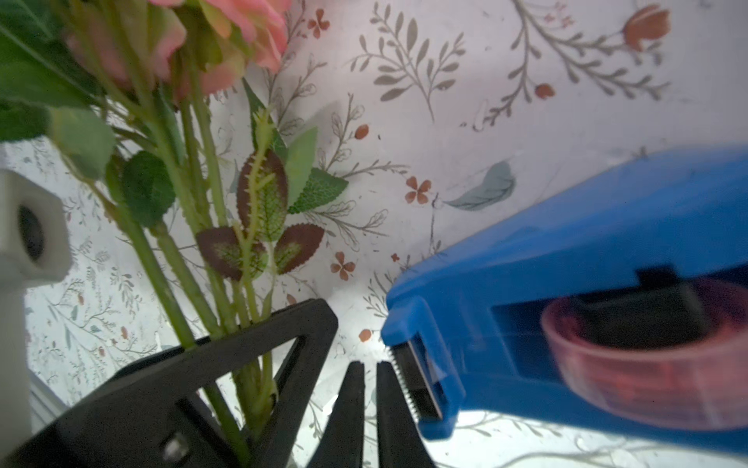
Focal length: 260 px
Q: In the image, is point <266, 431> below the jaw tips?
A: Yes.
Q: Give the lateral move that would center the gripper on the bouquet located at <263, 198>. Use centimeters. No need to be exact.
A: Left: 4 cm.
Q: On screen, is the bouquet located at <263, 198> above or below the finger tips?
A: Above.
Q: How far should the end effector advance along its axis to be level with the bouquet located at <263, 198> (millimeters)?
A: About 37 mm.
